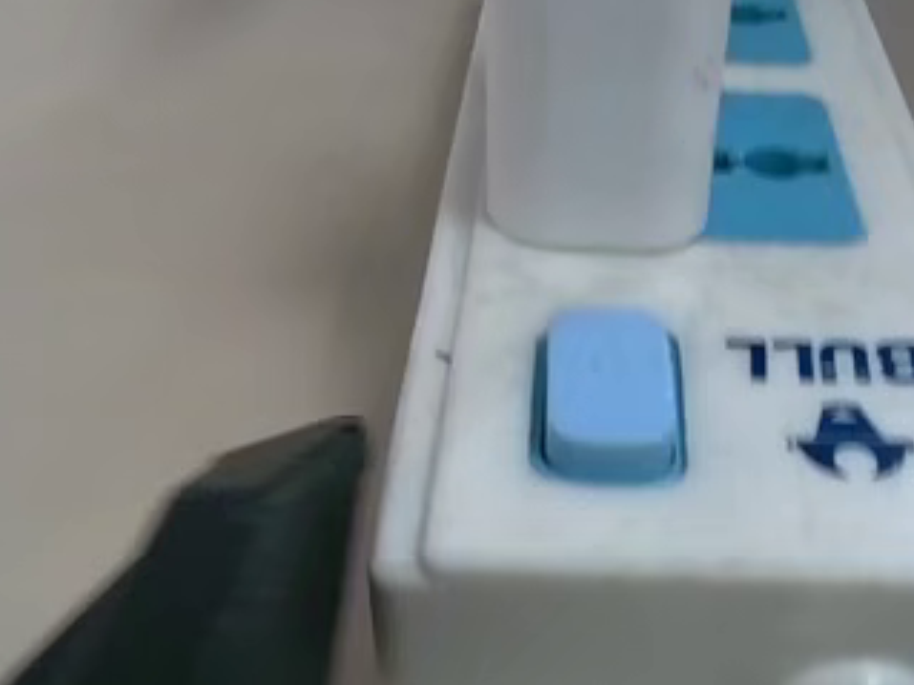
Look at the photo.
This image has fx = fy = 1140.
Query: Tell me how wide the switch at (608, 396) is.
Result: 0.013 m
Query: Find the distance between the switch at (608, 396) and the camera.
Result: 0.096 m
